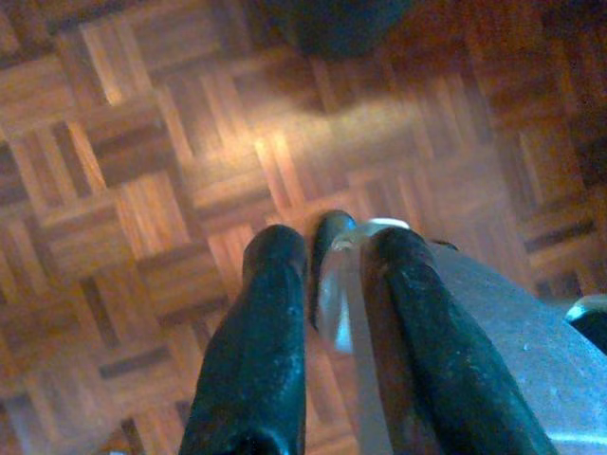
The camera sees the spot at pixel <439, 76> at a depth of 24.4 inches.
The spot at pixel <59, 218> and the spot at pixel <468, 102> are 27.6 inches apart.
The spot at pixel <514, 137> has a depth from the camera of 25.3 inches.
Relative to the camera, the spot at pixel <468, 102> sits at a depth of 24.8 inches.
